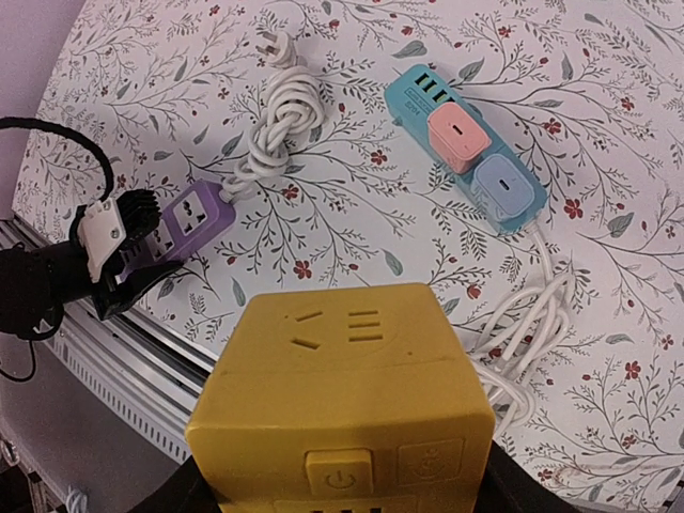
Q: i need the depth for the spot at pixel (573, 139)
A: About 27.1 cm
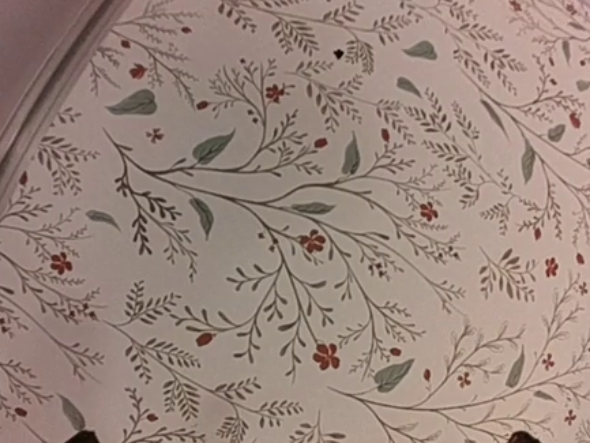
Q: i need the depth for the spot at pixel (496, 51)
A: About 37.4 cm
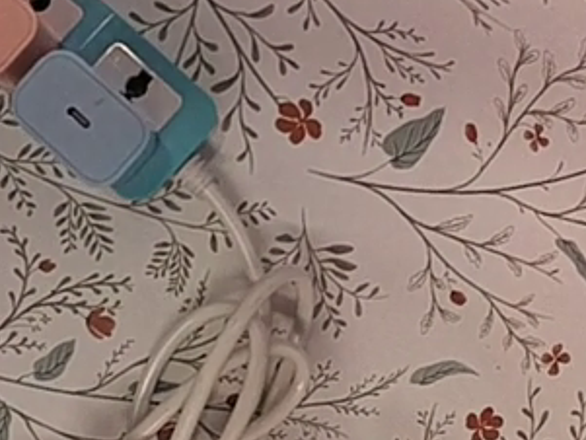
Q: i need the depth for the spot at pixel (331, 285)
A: About 27.7 cm
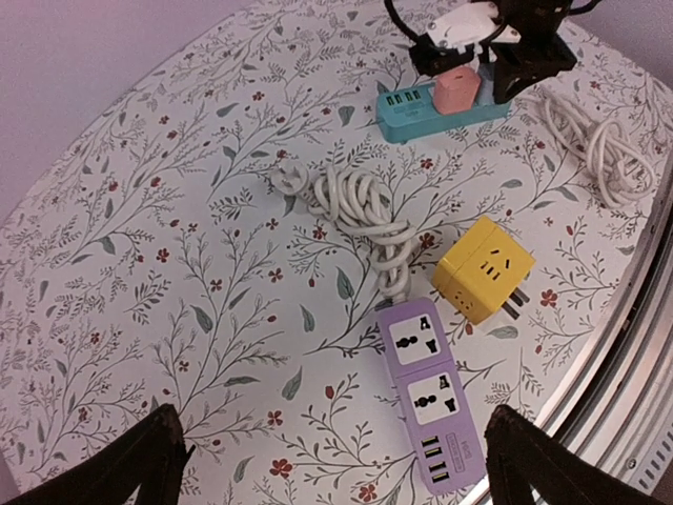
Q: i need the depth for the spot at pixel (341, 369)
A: About 29.7 cm
